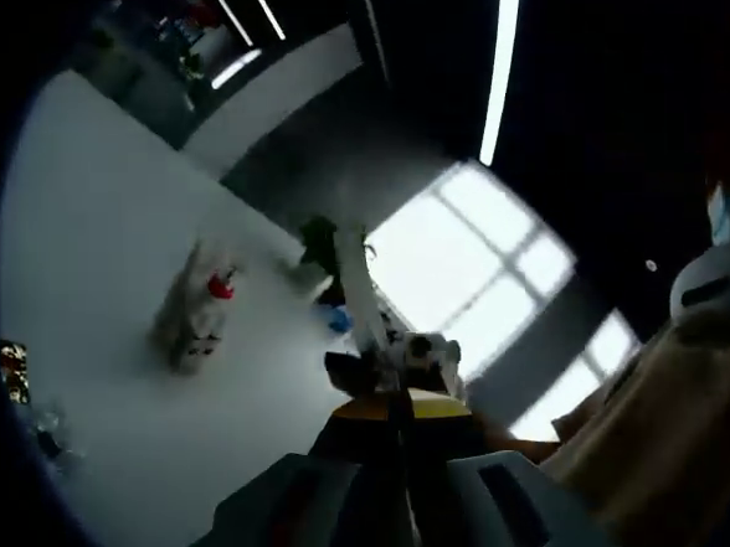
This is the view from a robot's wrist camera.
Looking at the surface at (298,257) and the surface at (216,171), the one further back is the surface at (216,171).
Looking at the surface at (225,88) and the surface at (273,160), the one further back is the surface at (273,160).
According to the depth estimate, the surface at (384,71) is 2.50 m from the camera.
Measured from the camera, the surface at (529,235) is 2.26 m away.
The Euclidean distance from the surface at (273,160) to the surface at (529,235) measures 3.09 m.
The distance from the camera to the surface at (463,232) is 2.45 m.
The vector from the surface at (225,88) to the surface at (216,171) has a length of 0.95 m.
